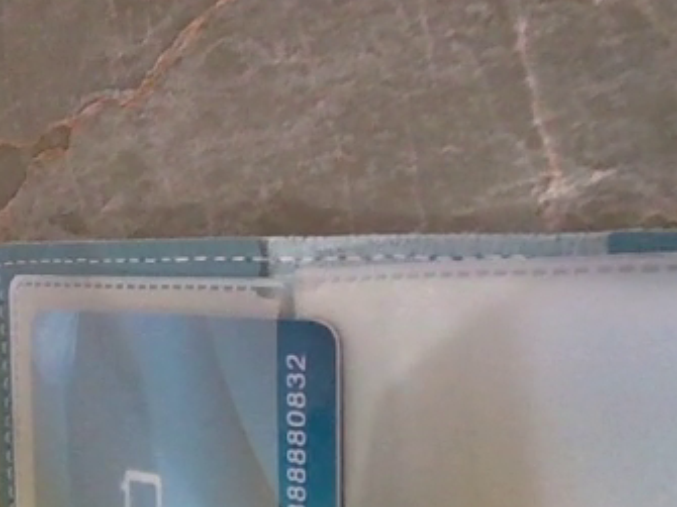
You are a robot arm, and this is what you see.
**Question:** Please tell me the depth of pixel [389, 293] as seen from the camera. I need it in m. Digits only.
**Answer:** 0.090

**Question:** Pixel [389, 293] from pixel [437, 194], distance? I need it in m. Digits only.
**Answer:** 0.013

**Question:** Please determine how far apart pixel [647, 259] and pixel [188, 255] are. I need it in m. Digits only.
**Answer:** 0.059

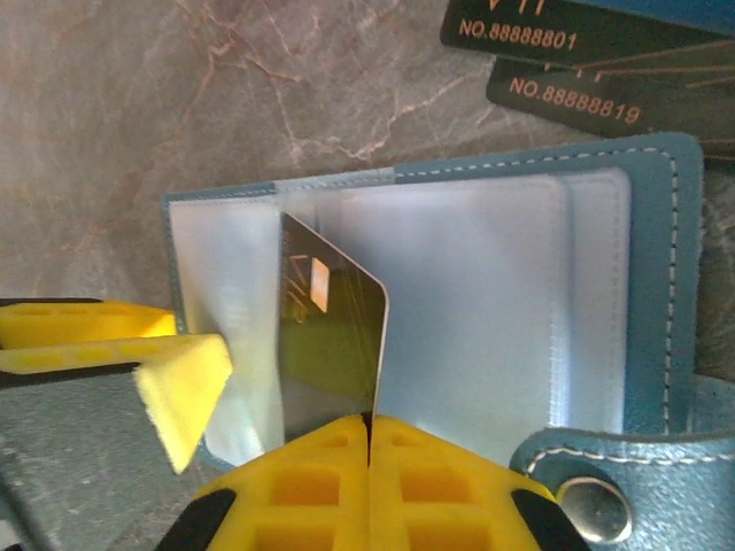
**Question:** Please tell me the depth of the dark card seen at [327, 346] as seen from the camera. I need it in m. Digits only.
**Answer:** 0.111

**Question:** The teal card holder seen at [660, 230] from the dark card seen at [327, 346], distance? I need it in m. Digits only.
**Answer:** 0.074

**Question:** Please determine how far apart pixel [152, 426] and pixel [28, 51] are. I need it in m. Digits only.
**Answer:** 0.256

